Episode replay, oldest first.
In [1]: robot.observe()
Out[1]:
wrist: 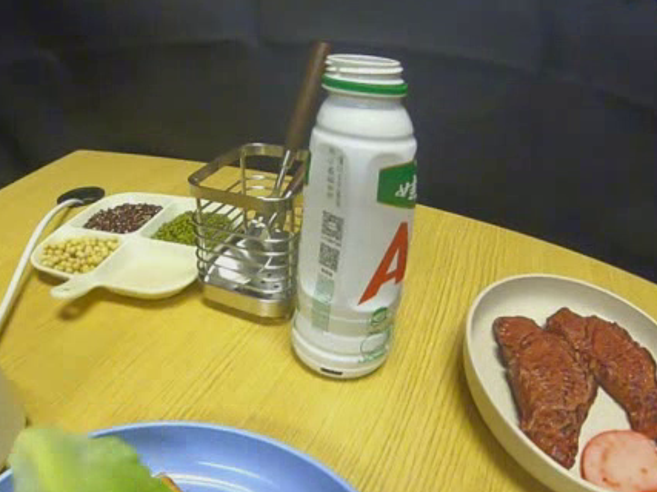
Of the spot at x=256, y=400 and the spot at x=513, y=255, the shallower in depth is the spot at x=256, y=400.
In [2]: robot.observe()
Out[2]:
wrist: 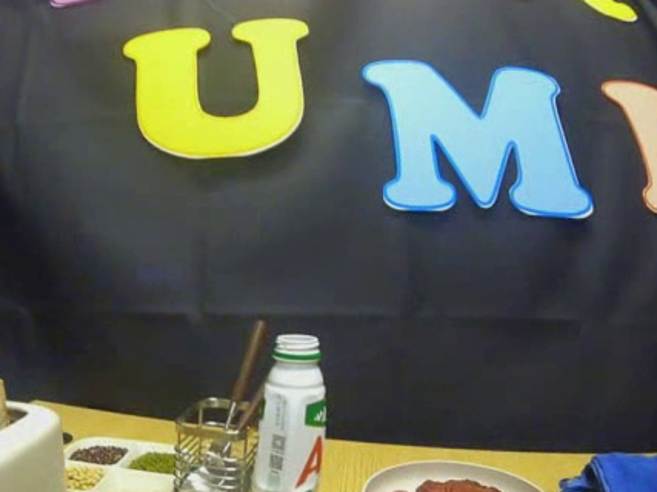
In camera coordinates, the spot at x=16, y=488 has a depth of 18.8 cm.
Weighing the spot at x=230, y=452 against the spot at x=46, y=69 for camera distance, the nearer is the spot at x=230, y=452.
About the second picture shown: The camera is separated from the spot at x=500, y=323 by 77.1 cm.
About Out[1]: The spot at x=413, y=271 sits 43.9 cm from the camera.
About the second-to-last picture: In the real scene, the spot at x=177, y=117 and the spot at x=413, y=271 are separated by 39.2 cm, point to point.
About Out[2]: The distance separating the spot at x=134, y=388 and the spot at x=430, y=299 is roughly 50.2 cm.
